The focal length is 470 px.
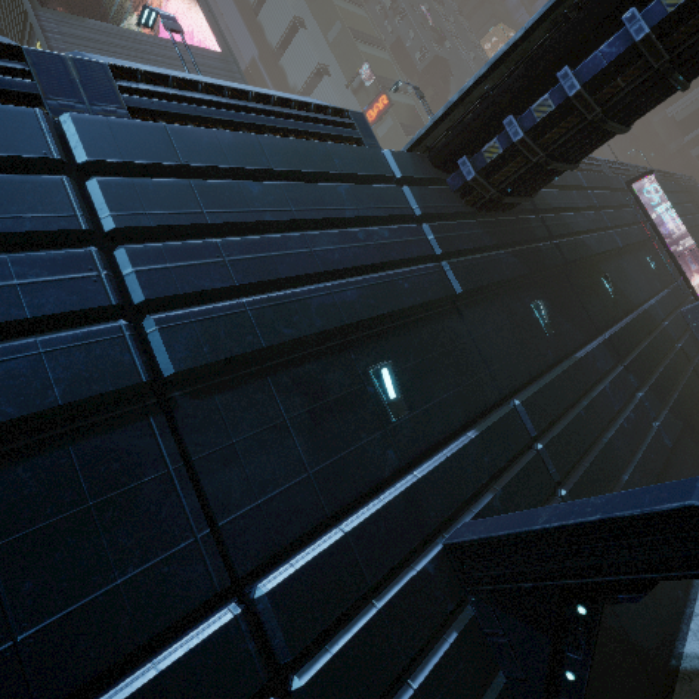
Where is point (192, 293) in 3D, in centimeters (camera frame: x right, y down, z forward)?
(-189, -71, 601)

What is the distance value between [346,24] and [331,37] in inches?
78.9

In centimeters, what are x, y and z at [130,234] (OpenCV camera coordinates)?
(-259, -140, 589)

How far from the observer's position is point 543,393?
9.78m

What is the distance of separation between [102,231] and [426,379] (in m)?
5.20

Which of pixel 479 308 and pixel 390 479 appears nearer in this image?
pixel 390 479

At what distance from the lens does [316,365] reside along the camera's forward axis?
6.93 m

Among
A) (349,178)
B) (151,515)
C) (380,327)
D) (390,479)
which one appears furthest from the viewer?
(349,178)

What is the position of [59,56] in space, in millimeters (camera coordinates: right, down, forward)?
(-3948, -4047, 6683)

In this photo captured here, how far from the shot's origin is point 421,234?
9.43 meters

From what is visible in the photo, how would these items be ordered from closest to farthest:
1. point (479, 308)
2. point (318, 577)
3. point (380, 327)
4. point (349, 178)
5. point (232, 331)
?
point (318, 577), point (232, 331), point (380, 327), point (349, 178), point (479, 308)

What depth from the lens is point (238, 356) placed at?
6050 millimetres

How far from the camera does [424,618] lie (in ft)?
20.1

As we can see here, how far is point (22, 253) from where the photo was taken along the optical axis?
5.13m

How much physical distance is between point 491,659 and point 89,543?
518 cm

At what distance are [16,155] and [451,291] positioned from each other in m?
6.89

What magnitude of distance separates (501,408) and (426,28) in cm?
6373

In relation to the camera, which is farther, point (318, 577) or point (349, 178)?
point (349, 178)

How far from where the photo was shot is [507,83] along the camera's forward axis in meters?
8.98

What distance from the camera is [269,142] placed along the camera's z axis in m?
7.83

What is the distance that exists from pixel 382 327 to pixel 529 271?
5747mm

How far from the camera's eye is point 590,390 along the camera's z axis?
452 inches
